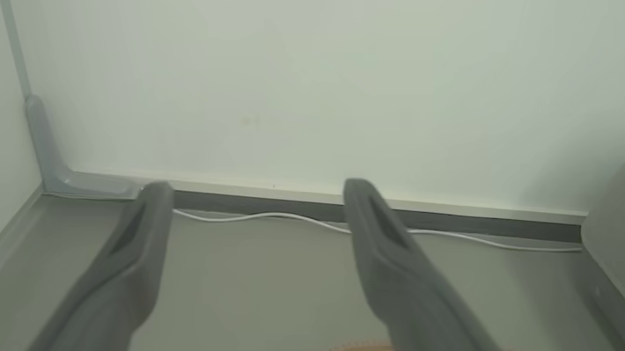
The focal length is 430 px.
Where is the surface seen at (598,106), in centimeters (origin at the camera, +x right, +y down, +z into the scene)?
(48.5, -11.9, 76.7)

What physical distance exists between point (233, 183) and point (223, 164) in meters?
0.05

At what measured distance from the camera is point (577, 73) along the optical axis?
0.73 m

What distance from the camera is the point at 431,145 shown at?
0.81 metres

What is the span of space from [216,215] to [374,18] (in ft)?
1.56

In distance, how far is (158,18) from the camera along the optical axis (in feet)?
2.15

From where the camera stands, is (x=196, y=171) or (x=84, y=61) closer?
(x=84, y=61)

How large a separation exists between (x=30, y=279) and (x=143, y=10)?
0.48 m

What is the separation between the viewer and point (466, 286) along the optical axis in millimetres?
794

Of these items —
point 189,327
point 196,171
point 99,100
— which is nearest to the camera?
point 189,327

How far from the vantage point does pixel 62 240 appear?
756 millimetres

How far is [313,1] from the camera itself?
651mm

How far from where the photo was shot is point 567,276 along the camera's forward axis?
851 millimetres

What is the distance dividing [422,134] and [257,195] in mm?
328

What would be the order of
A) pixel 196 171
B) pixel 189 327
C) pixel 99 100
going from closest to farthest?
pixel 189 327
pixel 99 100
pixel 196 171

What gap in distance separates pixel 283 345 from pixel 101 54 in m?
0.55

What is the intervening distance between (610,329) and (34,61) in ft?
3.51

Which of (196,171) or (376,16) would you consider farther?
(196,171)

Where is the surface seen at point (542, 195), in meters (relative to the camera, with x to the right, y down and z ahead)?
(0.447, 0.039, 0.881)

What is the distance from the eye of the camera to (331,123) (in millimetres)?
775

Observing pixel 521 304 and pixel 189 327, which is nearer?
pixel 189 327

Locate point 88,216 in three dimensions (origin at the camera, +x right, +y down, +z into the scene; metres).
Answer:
(-0.443, 0.083, 0.815)

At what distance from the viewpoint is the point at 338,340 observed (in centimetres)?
66.4
